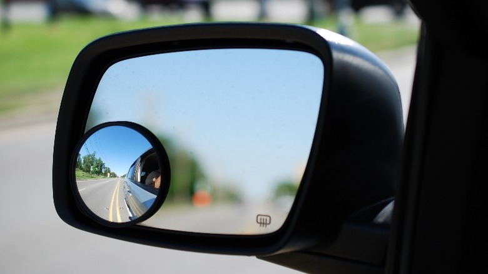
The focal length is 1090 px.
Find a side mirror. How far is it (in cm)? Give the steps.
Location: (120, 173)
Edges: (116, 122), (124, 226)
Span in pixels = sqrt((124 - 116)^2 + (226 - 122)^2) = 104 px
Physical span ≈ 7.7 cm
Distance from the camera = focal length * physical span / span in pixels = 1090 * 7.7 / 104 = 80.7 cm
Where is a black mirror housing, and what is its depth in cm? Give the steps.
Location: (333, 153)
Edges: (57, 121), (400, 146)
Span in pixels = sqrt((400 - 57)^2 + (146 - 121)^2) = 344 px
Physical span ≈ 24.2 cm
Distance from the camera = focal length * physical span / span in pixels = 1090 * 24.2 / 344 = 76.7 cm
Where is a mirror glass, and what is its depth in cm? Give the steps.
Location: (221, 131)
Edges: (107, 71), (302, 174)
Span in pixels = sqrt((302 - 107)^2 + (174 - 71)^2) = 221 px
Physical span ≈ 16.4 cm
Distance from the camera = focal length * physical span / span in pixels = 1090 * 16.4 / 221 = 80.9 cm
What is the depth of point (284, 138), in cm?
78.2
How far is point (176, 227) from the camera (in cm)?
81.3
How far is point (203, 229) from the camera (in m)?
0.799
